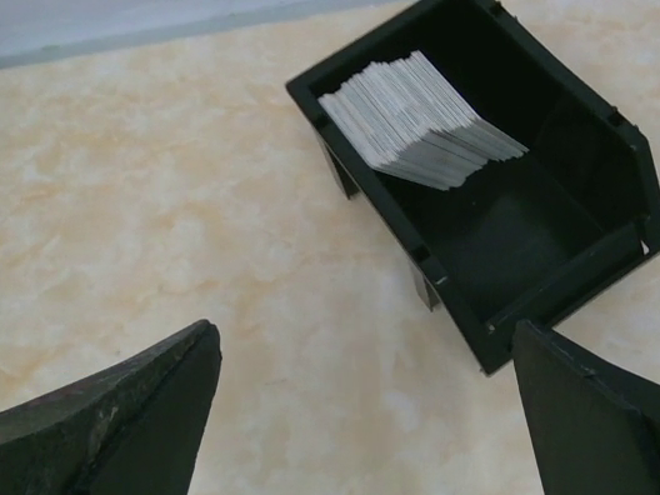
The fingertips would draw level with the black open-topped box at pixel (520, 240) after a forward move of 0.134 meters.
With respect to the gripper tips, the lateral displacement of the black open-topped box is 0.086 meters to the right.
